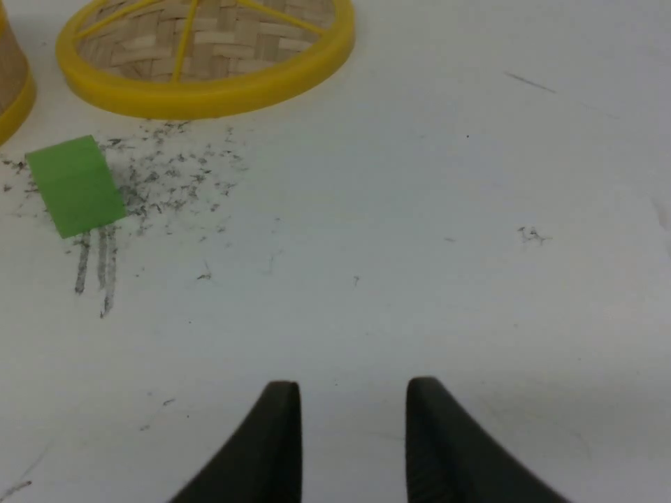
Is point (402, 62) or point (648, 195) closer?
point (648, 195)

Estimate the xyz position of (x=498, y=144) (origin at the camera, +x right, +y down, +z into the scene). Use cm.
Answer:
(9.4, -6.2, 36.9)

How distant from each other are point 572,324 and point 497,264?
45 mm

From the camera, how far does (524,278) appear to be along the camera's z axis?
292 mm

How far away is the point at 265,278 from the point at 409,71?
0.211 meters

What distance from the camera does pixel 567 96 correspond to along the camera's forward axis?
405 mm

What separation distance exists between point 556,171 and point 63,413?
0.890 ft

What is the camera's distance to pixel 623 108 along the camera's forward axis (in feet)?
1.282

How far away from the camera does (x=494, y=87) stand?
0.416 metres

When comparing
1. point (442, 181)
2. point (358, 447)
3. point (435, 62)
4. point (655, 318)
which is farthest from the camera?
point (435, 62)

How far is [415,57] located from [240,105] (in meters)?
0.134

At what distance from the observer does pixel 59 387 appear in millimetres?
259

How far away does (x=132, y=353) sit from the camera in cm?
27.1

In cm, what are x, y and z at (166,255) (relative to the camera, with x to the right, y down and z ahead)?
(-8.4, 0.2, 31.4)

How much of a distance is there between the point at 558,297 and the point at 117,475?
195 mm

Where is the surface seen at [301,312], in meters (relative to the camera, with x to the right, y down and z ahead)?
(-0.015, 0.027, 0.283)

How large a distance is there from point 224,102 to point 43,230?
5.36 inches

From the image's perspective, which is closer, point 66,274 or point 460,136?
point 66,274

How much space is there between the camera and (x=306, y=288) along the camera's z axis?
0.294 metres

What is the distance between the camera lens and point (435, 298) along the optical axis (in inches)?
11.25

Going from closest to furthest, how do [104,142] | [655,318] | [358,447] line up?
[358,447] < [655,318] < [104,142]

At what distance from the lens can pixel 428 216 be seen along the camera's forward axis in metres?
0.327

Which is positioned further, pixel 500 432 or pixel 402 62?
pixel 402 62
